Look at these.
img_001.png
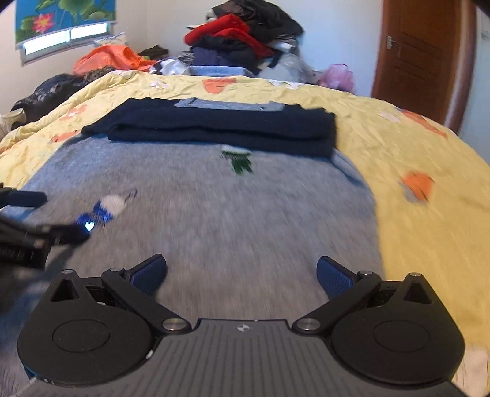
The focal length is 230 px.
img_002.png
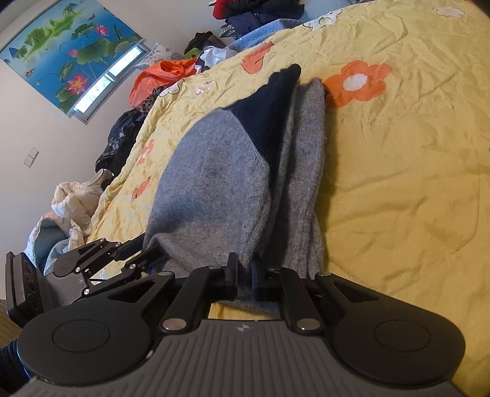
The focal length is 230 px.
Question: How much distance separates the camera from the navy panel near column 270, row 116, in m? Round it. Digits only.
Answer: 0.2

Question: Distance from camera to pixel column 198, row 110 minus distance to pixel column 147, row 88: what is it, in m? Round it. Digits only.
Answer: -0.4

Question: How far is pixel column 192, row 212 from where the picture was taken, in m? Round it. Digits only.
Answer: 0.2

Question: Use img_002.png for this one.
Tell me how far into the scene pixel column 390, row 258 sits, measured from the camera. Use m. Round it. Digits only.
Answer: 0.1

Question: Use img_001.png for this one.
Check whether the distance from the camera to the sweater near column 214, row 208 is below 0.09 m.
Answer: no

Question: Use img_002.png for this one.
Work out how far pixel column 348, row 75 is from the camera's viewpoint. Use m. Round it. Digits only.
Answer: 0.2

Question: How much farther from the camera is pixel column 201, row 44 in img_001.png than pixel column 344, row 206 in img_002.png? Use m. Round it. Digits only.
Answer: 1.3

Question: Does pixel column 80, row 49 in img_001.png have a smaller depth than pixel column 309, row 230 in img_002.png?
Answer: no

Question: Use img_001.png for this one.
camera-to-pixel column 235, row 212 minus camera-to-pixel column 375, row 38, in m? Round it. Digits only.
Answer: -1.3

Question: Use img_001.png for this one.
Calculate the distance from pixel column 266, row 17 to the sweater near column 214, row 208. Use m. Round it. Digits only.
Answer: 2.0

